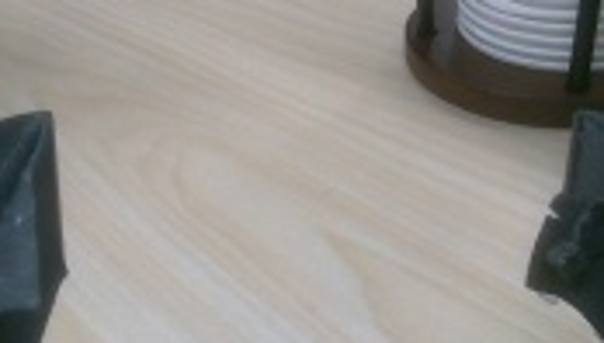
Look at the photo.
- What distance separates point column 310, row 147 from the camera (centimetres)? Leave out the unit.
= 26.3
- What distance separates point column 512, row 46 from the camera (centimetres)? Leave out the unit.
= 26.8
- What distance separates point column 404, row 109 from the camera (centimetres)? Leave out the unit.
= 27.7
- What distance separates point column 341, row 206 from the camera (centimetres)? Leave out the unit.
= 23.5
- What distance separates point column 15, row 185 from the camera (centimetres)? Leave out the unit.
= 8.2
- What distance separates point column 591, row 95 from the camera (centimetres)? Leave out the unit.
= 25.4
